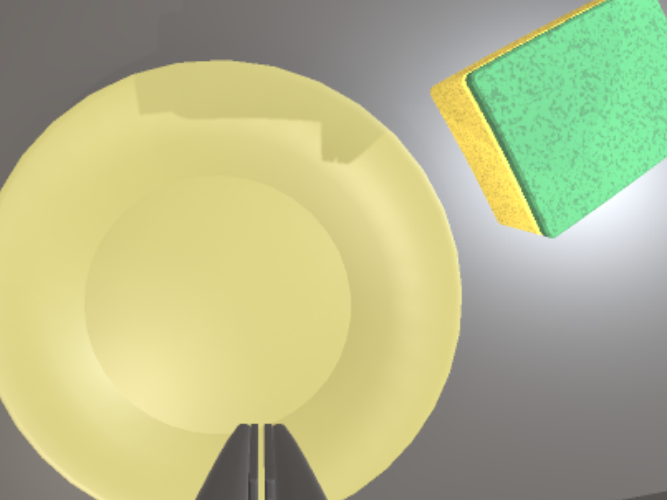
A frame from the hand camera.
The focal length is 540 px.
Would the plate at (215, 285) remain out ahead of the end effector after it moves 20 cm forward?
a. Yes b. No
b

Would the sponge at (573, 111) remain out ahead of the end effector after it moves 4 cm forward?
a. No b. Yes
b

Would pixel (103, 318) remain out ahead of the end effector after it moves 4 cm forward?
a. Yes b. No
a

